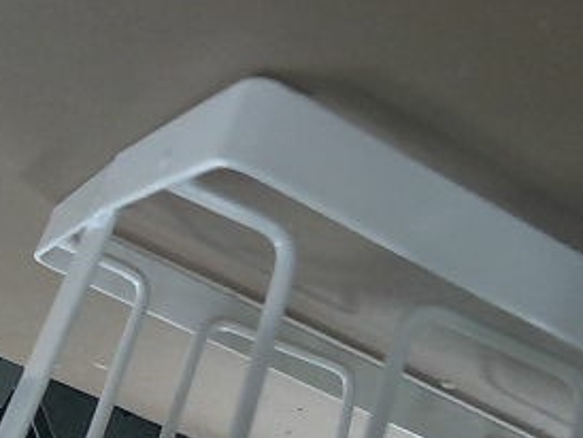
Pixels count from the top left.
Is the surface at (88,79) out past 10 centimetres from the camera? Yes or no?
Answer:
yes
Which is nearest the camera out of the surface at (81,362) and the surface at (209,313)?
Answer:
the surface at (209,313)
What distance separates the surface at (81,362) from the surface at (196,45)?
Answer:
42.0 centimetres
